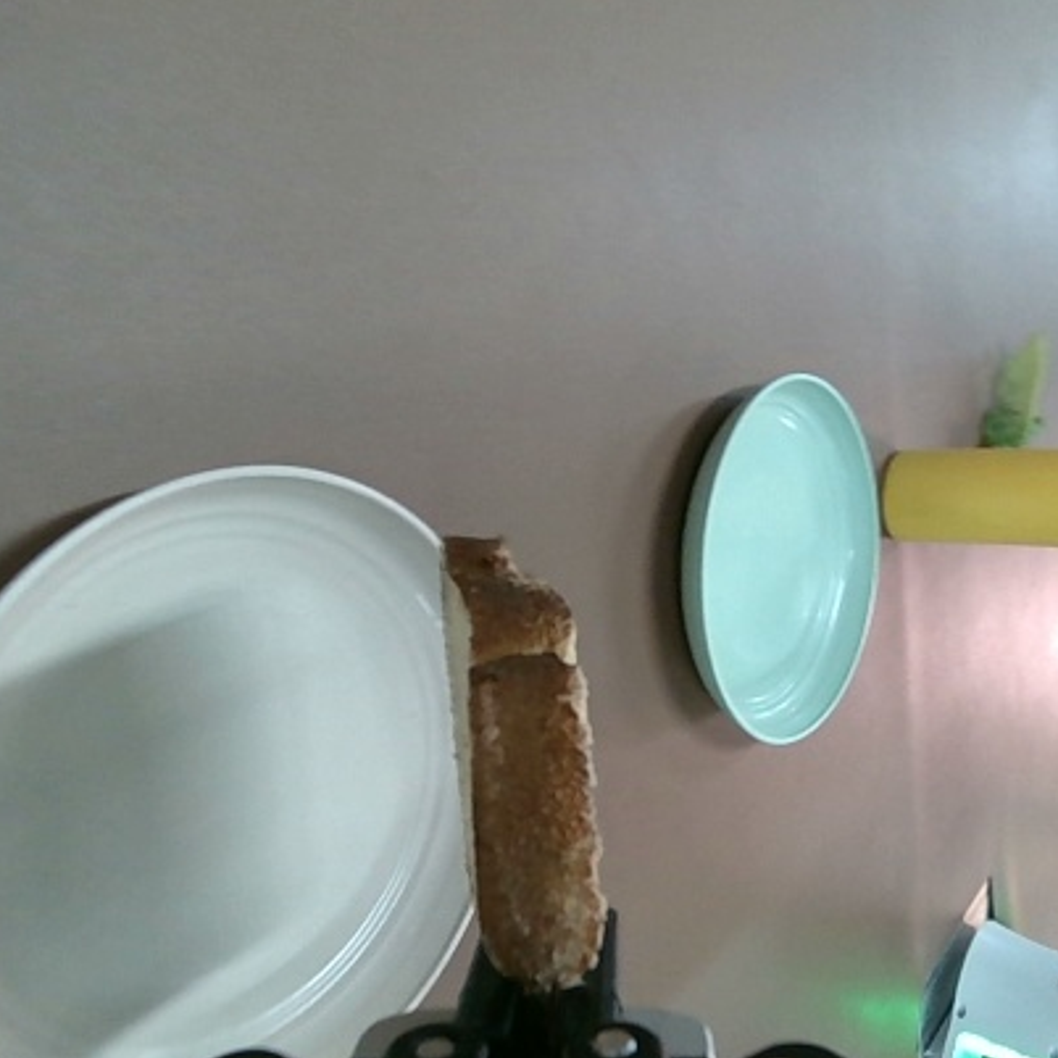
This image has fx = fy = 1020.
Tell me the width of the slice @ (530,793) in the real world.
1.7 centimeters
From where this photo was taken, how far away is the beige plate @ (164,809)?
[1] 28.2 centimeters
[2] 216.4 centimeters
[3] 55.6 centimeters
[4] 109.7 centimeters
[1]
